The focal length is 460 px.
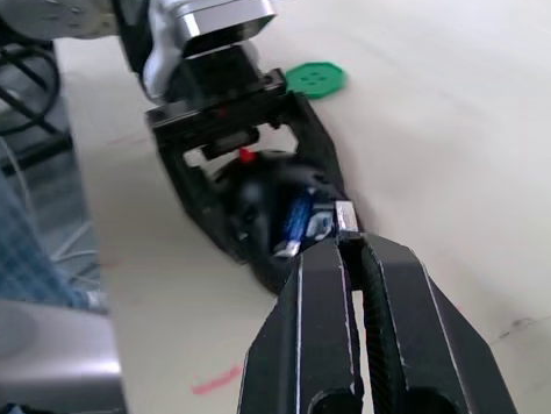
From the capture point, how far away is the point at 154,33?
0.233 m

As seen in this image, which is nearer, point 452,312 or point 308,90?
point 452,312

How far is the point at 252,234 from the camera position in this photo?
0.222 m

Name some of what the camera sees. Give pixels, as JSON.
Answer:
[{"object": "tiny metallic receiver", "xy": [345, 221]}]

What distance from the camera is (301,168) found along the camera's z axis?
0.233 meters

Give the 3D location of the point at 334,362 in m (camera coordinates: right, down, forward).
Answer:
(0.008, 0.021, 0.060)

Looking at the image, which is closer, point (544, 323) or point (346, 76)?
point (544, 323)

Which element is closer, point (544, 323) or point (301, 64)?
point (544, 323)

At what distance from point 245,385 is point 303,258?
2.6 cm

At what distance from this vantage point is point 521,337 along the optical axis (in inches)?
6.98

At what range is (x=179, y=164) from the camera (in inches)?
9.30

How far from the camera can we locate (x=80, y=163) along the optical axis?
316 mm

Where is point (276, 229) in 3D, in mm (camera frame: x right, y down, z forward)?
(0, 11, 218)

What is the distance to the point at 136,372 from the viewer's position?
7.80 inches

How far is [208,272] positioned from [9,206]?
2.894 ft

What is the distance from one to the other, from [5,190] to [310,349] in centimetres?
104.6

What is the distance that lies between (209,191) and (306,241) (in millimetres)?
59

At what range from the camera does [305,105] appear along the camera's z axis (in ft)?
0.849
